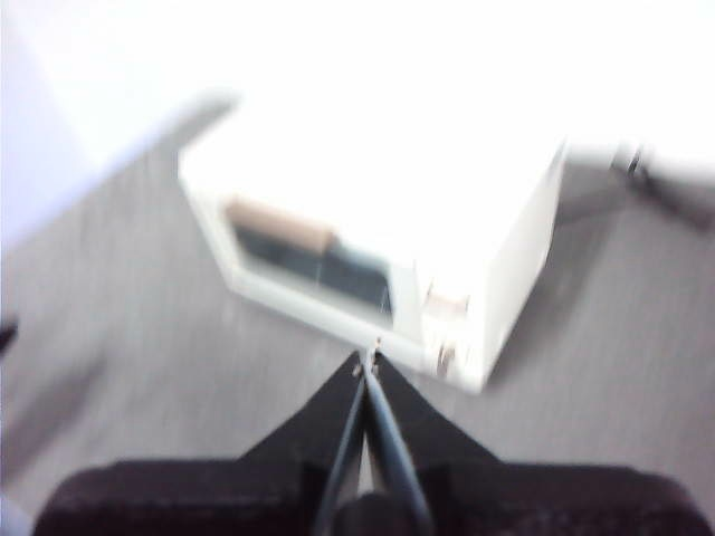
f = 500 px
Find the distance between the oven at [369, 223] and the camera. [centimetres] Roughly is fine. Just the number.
45
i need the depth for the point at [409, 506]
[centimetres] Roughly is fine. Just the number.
8
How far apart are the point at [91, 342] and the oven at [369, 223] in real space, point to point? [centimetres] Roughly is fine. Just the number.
45
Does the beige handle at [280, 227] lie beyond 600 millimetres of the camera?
No
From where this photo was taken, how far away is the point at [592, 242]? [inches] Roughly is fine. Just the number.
27
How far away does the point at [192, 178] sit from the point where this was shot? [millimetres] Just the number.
548
